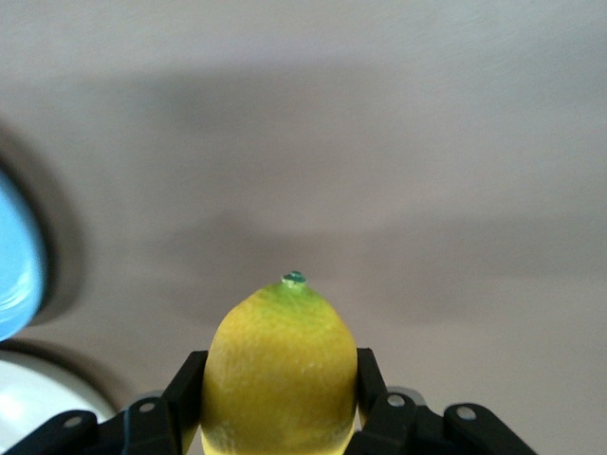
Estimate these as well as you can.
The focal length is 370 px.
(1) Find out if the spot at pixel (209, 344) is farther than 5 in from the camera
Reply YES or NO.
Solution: YES
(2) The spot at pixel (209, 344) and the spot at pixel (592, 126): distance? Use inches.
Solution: 11.5 in
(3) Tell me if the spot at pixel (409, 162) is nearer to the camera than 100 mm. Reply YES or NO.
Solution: NO
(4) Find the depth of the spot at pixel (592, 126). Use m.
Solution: 0.191 m
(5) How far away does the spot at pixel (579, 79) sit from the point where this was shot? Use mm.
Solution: 182 mm
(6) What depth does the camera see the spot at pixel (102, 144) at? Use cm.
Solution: 22.9 cm
